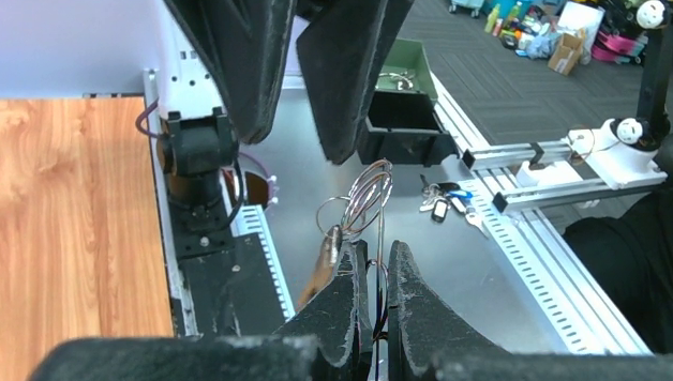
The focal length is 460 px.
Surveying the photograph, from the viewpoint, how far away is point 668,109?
83.0 centimetres

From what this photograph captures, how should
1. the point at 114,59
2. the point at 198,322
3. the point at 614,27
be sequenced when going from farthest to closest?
the point at 614,27, the point at 114,59, the point at 198,322

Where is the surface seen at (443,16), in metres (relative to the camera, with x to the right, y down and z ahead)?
(0.800, -1.303, 3.409)

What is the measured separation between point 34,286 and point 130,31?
435 mm

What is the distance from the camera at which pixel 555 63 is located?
322.1 centimetres

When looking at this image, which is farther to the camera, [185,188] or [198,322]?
[185,188]

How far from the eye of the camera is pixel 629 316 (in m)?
0.816

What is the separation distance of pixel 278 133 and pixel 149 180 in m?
0.215

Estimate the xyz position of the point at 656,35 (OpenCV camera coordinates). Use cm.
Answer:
(54.8, -26.6, 74.0)

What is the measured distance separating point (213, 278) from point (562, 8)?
385.9cm

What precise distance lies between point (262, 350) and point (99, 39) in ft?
2.809

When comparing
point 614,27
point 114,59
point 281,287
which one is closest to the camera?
point 281,287

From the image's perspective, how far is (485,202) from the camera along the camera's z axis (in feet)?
2.481

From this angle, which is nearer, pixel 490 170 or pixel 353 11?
pixel 353 11

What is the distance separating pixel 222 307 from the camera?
1.777 feet

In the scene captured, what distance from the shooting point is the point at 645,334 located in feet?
2.672

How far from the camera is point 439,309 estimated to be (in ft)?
0.302

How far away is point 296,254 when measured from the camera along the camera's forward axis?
2.019ft

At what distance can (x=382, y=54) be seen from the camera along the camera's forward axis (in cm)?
19.1

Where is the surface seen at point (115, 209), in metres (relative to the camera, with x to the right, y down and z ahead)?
(-0.280, 0.024, 0.618)

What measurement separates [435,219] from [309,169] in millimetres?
212

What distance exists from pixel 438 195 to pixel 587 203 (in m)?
0.376
